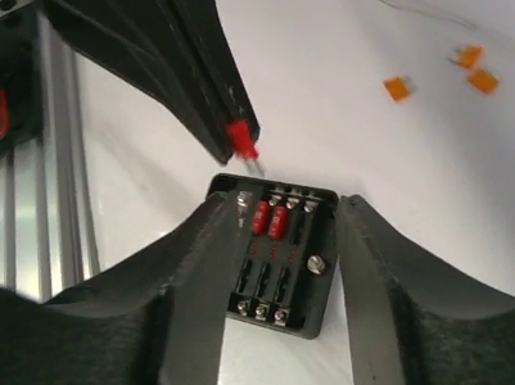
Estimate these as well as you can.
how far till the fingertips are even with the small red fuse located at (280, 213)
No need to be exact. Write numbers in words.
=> Nine centimetres
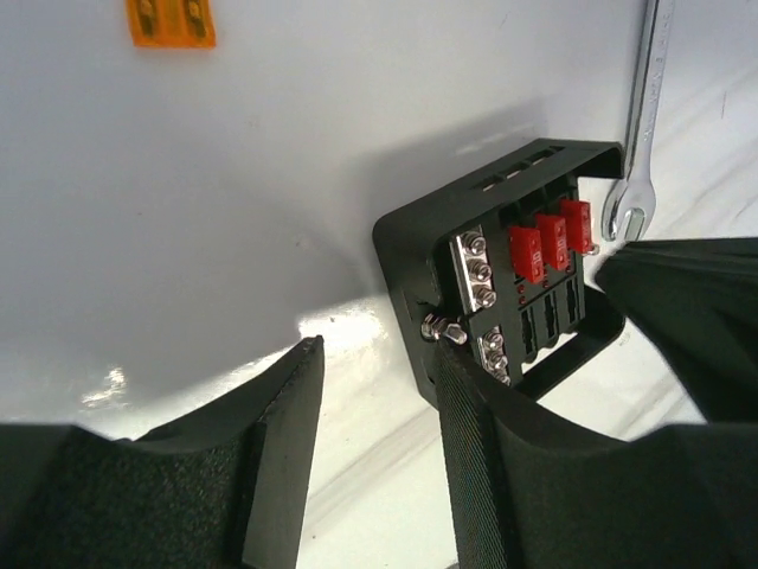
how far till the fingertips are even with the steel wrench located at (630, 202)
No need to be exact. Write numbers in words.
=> Nine centimetres
